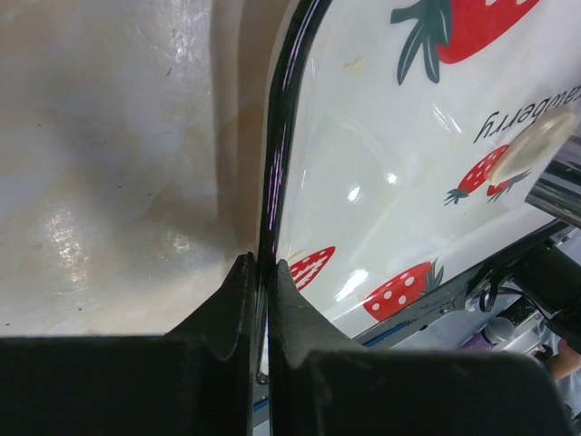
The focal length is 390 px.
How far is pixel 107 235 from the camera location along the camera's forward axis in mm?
107

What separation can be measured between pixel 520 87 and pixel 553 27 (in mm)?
26

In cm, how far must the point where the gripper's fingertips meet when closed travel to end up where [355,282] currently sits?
10.6

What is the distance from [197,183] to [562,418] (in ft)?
0.32

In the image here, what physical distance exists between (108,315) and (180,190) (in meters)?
0.06

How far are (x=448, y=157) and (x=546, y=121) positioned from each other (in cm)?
7.6

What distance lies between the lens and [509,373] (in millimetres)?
34

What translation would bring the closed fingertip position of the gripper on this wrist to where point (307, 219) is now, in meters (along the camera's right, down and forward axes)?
(0.018, -0.019, 0.007)

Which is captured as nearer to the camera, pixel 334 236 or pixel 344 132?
pixel 344 132

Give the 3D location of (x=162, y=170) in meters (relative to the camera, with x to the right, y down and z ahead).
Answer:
(-0.034, -0.013, 0.102)

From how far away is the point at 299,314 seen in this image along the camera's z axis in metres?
0.09

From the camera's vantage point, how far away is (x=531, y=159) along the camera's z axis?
25.5 centimetres

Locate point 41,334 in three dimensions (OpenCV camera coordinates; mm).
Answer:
(-81, 38, 121)

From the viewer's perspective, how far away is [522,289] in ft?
1.58

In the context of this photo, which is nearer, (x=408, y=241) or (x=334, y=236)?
(x=334, y=236)

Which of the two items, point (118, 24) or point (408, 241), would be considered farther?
point (408, 241)

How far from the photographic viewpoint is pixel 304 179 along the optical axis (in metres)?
0.14

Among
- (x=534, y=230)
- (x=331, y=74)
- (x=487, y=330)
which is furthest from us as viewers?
(x=487, y=330)

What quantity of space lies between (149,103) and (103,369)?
0.228 feet

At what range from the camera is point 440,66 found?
13.5cm

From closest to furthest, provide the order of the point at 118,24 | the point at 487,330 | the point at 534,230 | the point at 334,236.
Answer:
1. the point at 118,24
2. the point at 334,236
3. the point at 534,230
4. the point at 487,330

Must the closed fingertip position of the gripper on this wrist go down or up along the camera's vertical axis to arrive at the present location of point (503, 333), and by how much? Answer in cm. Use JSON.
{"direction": "down", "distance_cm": 22.1}

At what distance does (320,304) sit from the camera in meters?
0.23

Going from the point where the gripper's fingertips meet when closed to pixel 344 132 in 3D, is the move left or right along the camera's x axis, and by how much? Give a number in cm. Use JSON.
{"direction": "right", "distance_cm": 2.9}

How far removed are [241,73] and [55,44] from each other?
0.136 ft

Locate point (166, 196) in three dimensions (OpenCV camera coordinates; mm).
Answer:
(-36, -6, 110)

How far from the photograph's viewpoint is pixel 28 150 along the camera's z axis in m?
0.08
